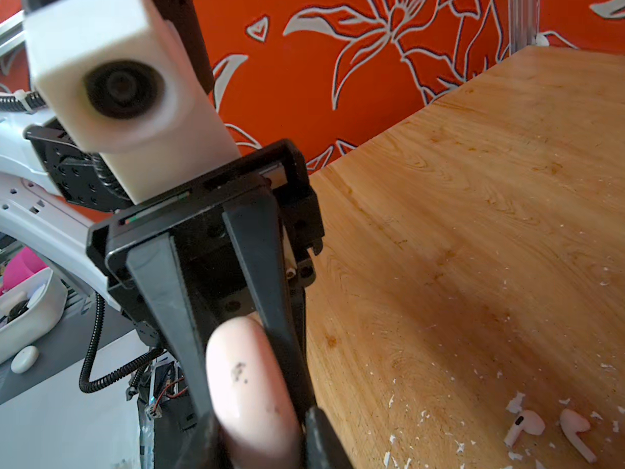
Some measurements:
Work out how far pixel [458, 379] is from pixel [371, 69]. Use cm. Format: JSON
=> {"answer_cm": 55.9}
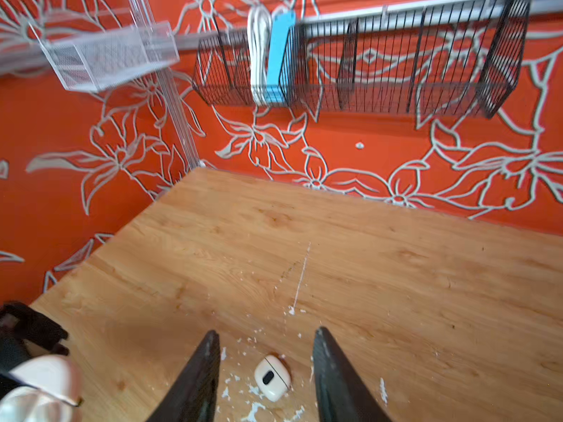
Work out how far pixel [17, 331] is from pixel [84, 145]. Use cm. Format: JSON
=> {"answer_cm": 57.1}
